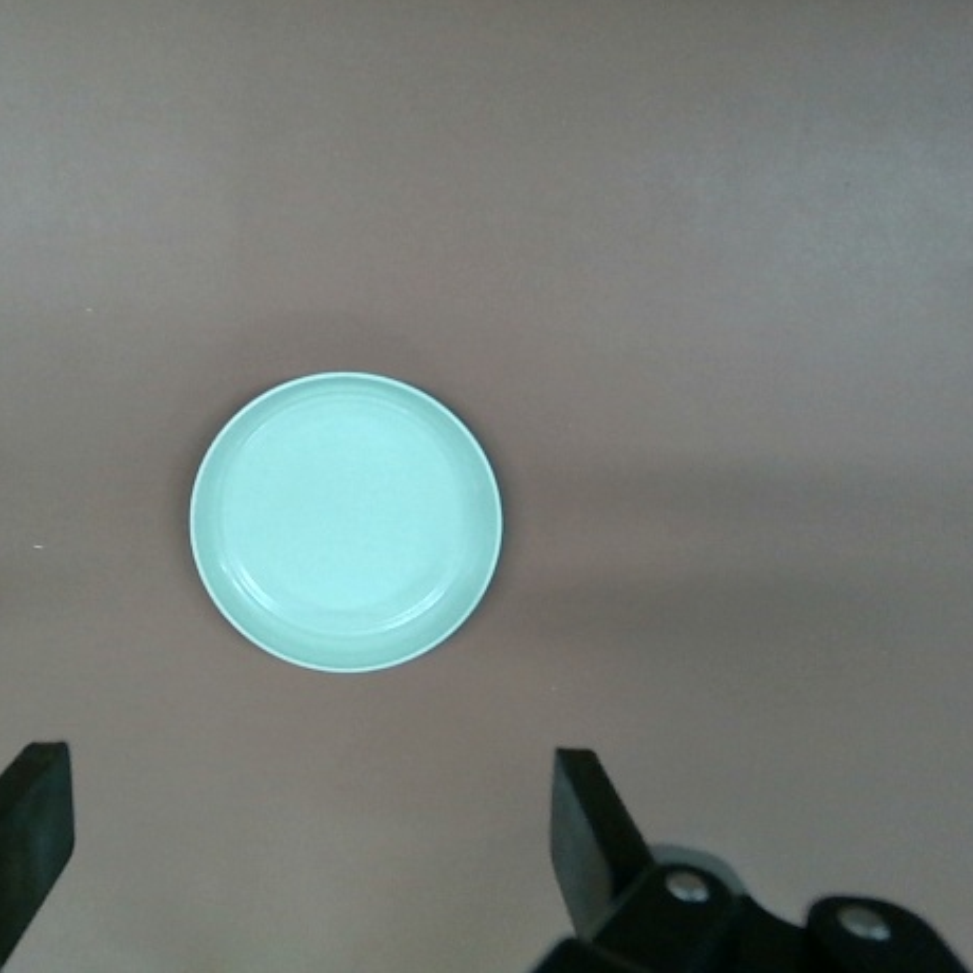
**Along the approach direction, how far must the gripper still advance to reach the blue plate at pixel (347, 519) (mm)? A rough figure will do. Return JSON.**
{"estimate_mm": 377}

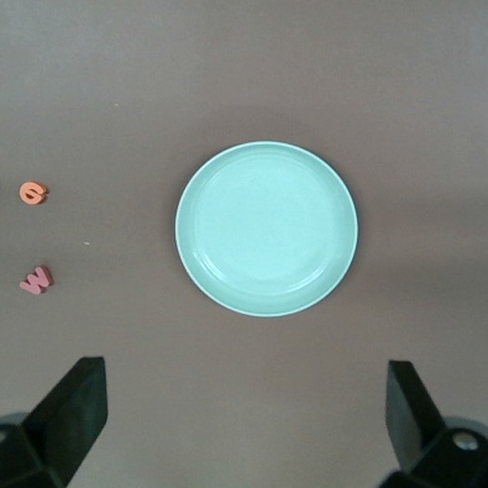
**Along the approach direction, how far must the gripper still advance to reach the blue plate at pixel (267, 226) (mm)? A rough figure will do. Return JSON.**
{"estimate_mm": 377}

